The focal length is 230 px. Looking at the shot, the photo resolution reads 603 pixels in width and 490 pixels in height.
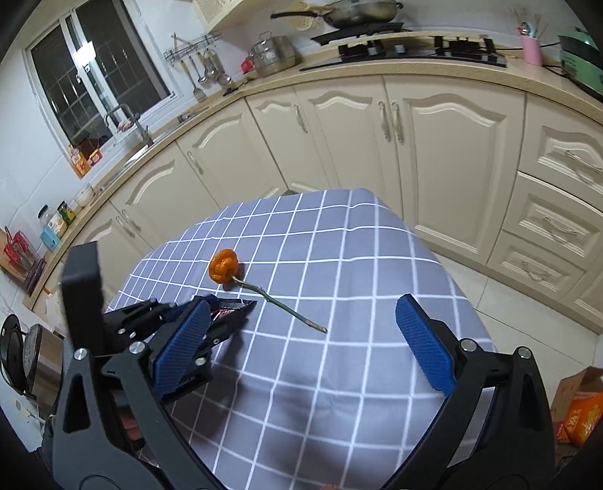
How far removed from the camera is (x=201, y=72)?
129.0 centimetres

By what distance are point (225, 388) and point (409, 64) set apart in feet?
2.371

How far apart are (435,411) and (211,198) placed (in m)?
1.257

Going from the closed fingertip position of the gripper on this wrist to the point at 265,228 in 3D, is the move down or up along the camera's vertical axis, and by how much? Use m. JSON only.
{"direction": "up", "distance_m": 0.043}

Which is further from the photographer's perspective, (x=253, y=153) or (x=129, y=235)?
(x=253, y=153)

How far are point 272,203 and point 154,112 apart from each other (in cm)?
157.9

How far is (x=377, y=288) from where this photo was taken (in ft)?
0.591

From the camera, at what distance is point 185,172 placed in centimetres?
102.6

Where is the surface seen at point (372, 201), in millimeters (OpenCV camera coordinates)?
(80, -37, 258)

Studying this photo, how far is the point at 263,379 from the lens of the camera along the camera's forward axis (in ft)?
0.519

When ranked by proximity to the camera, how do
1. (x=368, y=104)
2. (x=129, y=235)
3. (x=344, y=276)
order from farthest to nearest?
(x=129, y=235) > (x=368, y=104) > (x=344, y=276)

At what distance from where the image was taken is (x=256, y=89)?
3.133ft

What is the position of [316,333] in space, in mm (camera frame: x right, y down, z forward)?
(11, 79, 173)

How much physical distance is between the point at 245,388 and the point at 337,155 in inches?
36.82

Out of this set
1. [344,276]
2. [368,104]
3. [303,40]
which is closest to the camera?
[344,276]

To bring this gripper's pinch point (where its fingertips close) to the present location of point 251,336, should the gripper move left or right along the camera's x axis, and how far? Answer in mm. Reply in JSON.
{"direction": "left", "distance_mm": 47}

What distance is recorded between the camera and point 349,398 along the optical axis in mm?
128

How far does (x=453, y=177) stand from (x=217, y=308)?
0.719 meters

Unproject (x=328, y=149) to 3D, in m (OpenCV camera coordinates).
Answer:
(0.111, -0.360, 0.953)

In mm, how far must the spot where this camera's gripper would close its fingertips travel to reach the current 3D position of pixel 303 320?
64

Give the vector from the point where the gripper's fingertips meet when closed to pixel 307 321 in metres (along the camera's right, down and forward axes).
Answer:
(0.002, 0.035, 0.051)

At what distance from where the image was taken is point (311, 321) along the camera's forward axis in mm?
180

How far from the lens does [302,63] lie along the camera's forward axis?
119.1 centimetres

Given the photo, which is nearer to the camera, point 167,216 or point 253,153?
point 167,216

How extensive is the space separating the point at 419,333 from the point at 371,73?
700 millimetres

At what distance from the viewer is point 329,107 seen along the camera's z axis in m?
0.769

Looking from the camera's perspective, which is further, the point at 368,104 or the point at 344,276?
the point at 368,104
